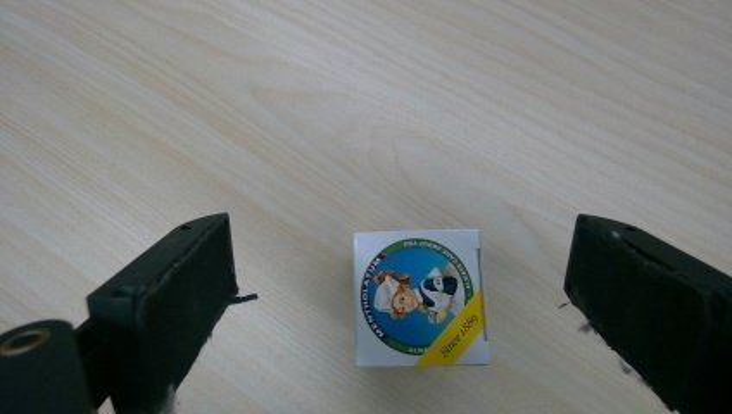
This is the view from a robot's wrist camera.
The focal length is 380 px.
[request] Tell me how far into the scene the small Mentholatum box near <418, 287> sits, measured from the camera. I need it in centimeters. Return JSON.
[reply] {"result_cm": 12.4}
[request] From this photo, how wide is the small Mentholatum box near <418, 287>, in centimeters? Return JSON.
[reply] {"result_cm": 4.1}
